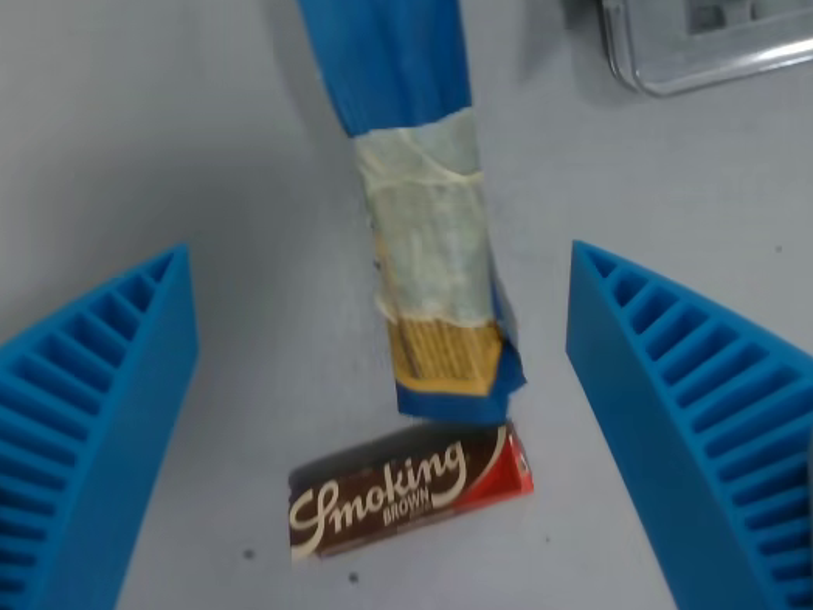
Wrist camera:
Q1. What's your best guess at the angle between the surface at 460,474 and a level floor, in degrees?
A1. ~62°

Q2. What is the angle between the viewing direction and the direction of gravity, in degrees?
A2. ~27°

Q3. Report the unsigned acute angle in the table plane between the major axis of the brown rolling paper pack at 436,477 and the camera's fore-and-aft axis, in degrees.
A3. ~79°

